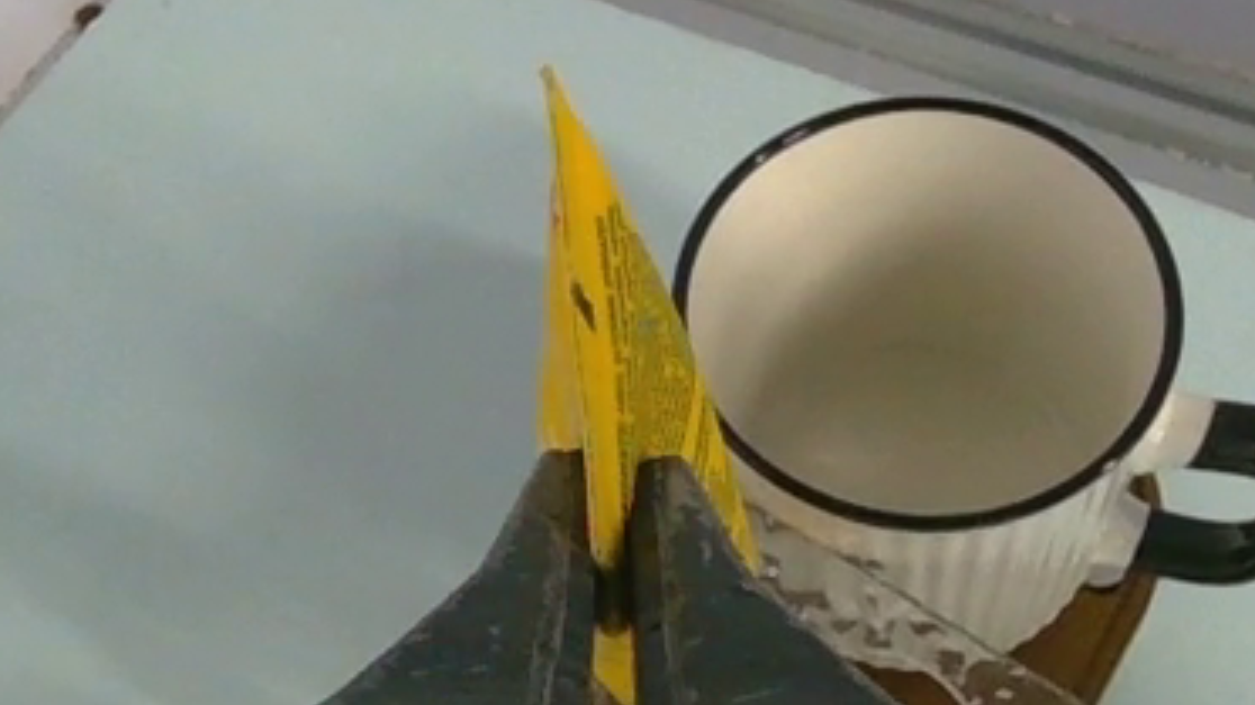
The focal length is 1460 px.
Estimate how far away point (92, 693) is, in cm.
38.3
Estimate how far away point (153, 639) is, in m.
0.39
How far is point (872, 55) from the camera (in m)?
0.48
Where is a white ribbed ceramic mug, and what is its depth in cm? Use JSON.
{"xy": [932, 305], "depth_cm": 30.9}
